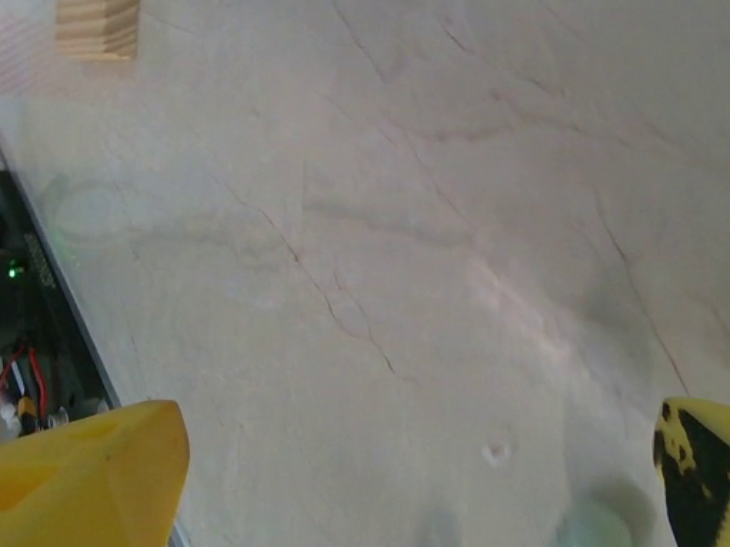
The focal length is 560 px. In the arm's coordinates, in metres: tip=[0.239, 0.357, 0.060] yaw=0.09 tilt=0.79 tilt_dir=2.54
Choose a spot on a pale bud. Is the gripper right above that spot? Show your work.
Pale bud: at (596, 534)
Going straight down, the gripper lands at: (547, 368)
Gap right in the picture ≈ 0.012 m
Gap up in the picture ≈ -0.034 m
Picture right, in the arm's axes = (cos(yaw), sin(yaw)) = (cos(0.09), sin(0.09)) = (0.996, 0.090)
Picture up, in the arm's axes = (-sin(yaw), cos(yaw)) = (-0.090, 0.996)
Move = gap right * picture right + gap up * picture up = 0.012 * (0.996, 0.090) + (-0.034) * (-0.090, 0.996) = (0.015, -0.033) m
Goal = tip + move = (0.239, 0.357) + (0.015, -0.033) = (0.254, 0.324) m
Length of the move = sqrt(0.015^2 + (-0.033)^2) = 0.036 m
Lined up (within 0.02 m)? 0.036 >= 0.02, so no
